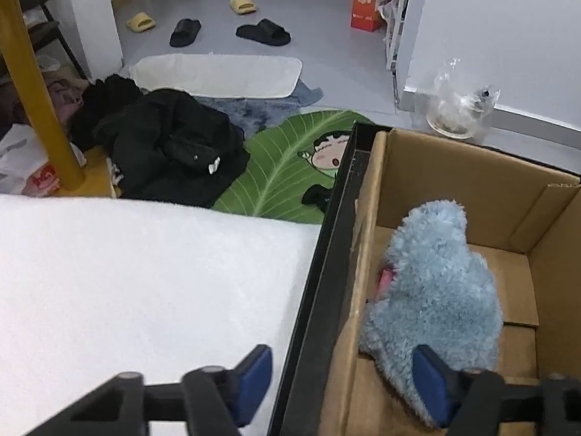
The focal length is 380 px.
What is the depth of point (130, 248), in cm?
27.7
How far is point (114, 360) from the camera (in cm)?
23.0
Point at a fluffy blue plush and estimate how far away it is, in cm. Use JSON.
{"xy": [441, 302], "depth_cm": 20.4}
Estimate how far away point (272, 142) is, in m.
1.008
